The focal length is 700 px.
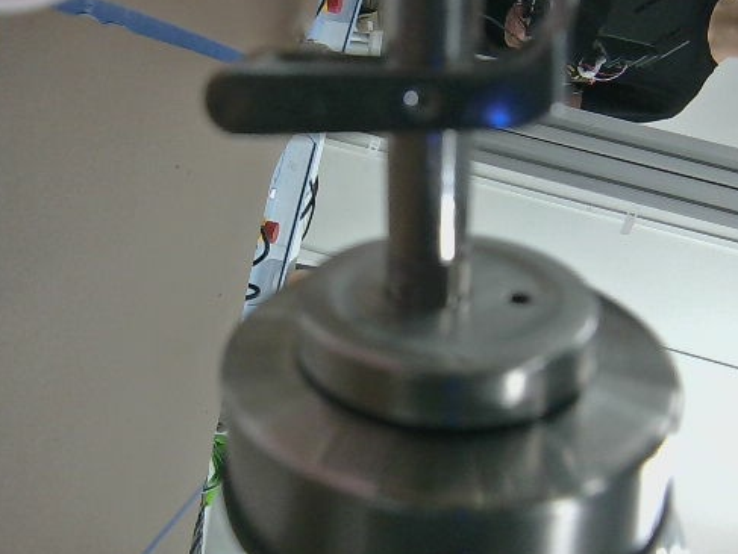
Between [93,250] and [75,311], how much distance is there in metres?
0.032

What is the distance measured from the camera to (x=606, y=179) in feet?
1.884

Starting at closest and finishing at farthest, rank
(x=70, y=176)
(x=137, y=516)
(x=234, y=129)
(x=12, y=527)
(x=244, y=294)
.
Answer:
1. (x=234, y=129)
2. (x=70, y=176)
3. (x=12, y=527)
4. (x=137, y=516)
5. (x=244, y=294)

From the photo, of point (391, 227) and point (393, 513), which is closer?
point (393, 513)

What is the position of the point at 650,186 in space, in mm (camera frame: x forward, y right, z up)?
(570, 228, 73)

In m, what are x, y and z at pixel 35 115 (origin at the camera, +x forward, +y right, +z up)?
(0.273, -0.132, 0.064)

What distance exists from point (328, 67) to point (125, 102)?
268 millimetres

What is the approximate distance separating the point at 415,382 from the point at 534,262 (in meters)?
0.049

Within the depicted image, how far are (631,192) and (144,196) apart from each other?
0.386 meters

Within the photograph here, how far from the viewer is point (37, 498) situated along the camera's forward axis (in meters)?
0.366

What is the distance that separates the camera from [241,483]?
12.7cm

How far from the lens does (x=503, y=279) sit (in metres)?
0.144

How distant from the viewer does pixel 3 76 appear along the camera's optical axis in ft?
0.816

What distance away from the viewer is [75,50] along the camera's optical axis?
28.7cm

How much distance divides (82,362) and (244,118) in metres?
0.309

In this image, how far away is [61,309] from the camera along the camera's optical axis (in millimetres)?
335

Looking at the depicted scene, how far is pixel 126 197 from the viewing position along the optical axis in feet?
1.206

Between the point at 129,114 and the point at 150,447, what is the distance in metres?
0.270

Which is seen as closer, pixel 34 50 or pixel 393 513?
pixel 393 513

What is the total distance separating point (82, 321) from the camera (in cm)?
36.0

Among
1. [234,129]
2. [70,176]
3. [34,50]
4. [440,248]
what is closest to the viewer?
[234,129]

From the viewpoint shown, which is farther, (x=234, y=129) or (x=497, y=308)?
(x=497, y=308)

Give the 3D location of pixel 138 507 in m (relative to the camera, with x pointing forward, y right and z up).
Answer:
(0.527, -0.172, -0.173)
